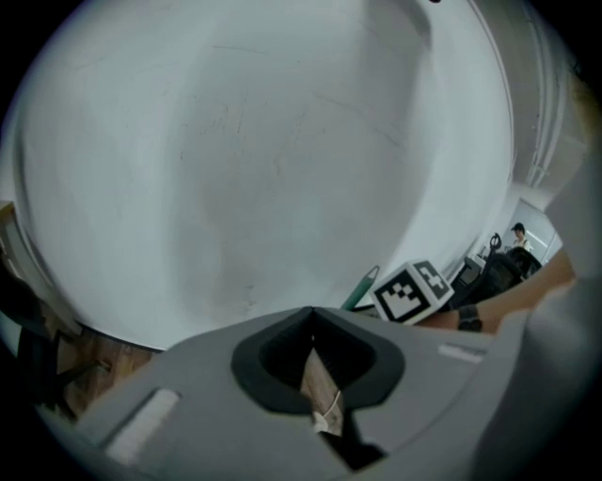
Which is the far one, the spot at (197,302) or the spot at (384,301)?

The spot at (197,302)

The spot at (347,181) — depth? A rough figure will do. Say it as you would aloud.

Twenty-five centimetres

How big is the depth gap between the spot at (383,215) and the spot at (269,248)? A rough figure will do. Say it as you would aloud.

Five centimetres

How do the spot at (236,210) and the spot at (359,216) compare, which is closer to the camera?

The spot at (236,210)

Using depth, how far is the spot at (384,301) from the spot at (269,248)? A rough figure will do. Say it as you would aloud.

Twenty-two centimetres

